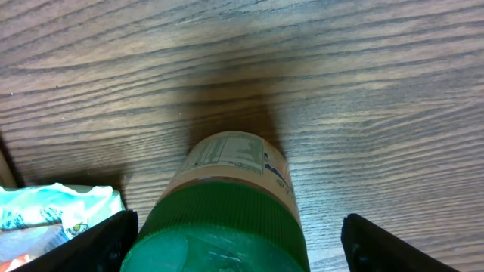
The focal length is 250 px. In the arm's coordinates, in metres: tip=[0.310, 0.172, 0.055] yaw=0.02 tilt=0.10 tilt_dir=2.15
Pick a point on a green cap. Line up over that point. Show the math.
Green cap: pixel (219, 229)
Where the gripper would land: (245, 157)
Offset right in the image ~ -0.004 m
Offset up in the image ~ 0.016 m (measured parallel to the ground, though from here the point appears below the landing spot)
Image right, in the arm's axes = (cos(yaw), sin(yaw)) = (cos(0.02), sin(0.02)) = (1.000, 0.020)
Image up, in the arm's axes = (-sin(yaw), cos(yaw)) = (-0.020, 1.000)
Move = offset right * image right + offset up * image up = -0.004 * (1.000, 0.020) + 0.016 * (-0.020, 1.000) = (-0.004, 0.016) m
Goal = tip + move = (0.310, 0.172) + (-0.004, 0.016) = (0.306, 0.188) m
Length of the move = sqrt((-0.004)**2 + 0.016**2) = 0.016 m
Lined up before the move (within 0.02 m)? 0.016 < 0.02, so yes
